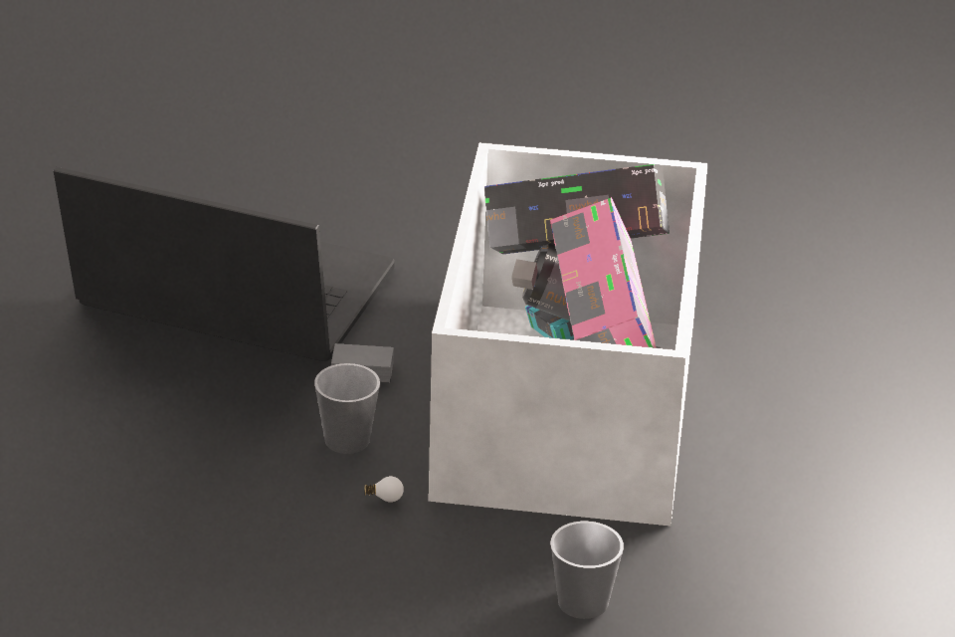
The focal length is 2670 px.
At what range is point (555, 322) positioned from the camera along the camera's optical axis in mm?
3002

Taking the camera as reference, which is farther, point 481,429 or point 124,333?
point 124,333

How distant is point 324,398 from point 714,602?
47.7 centimetres

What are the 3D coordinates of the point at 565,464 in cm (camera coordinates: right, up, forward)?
(9.2, -15.3, 280.8)

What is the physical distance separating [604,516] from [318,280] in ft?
1.38

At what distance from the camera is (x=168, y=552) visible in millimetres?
2778

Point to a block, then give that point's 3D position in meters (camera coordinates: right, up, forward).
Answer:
(524, 274), at (0.051, 0.048, 2.911)

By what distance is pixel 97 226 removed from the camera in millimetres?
3039

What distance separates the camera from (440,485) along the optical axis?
2.85 meters

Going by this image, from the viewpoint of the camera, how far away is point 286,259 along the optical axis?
9.735 feet

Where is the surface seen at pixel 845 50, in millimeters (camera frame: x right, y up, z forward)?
(508, 371, 3696)

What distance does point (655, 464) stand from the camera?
2.79 m

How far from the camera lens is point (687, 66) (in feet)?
11.97

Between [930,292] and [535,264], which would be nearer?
[535,264]

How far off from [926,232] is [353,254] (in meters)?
0.71

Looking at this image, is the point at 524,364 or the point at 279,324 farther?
the point at 279,324

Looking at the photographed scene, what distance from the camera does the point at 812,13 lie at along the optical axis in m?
3.78

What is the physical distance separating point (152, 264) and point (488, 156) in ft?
1.32
